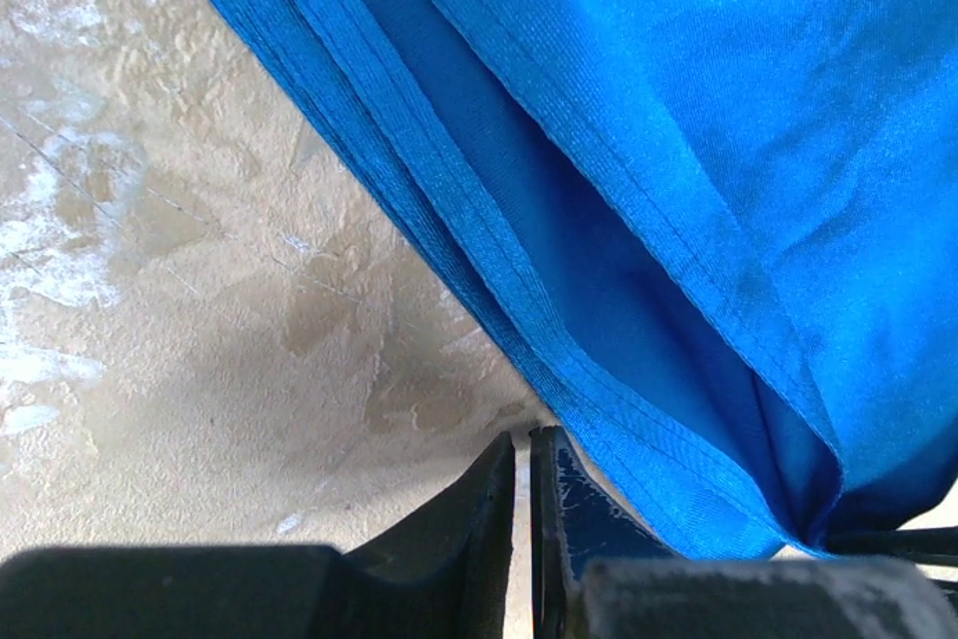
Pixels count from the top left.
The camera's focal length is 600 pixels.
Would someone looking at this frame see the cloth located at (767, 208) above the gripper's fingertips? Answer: Yep.
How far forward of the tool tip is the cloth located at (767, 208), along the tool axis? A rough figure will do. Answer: About 0.04 m.
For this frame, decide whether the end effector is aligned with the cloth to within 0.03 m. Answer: Nope.
